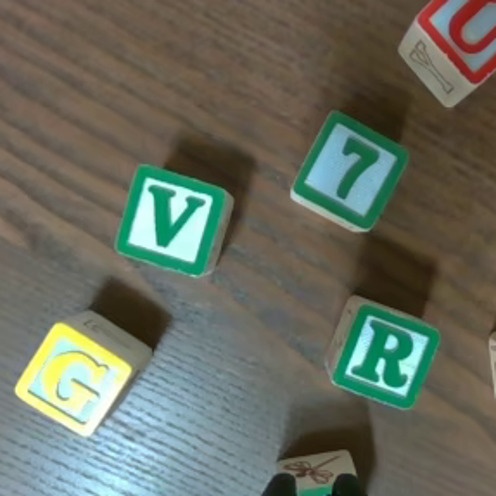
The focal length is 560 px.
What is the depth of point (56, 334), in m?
0.18
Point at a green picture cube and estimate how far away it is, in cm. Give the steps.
Pixel: (382, 348)
Edge pixels: (364, 397), (397, 311)
Size in pixels = √((397 - 364)² + (397 - 311)²) = 92 px
True size ≈ 3.1 cm
Depth = focal length × true size / size in pixels = 560 × 3.1 / 92 = 18.9 cm
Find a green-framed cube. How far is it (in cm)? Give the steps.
Pixel: (344, 185)
Edge pixels: (328, 219), (372, 131)
Size in pixels = √((372 - 328)² + (219 - 131)²) = 98 px
True size ≈ 3.2 cm
Depth = focal length × true size / size in pixels = 560 × 3.2 / 98 = 18.3 cm
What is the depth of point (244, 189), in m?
0.21
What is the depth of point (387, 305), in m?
0.22
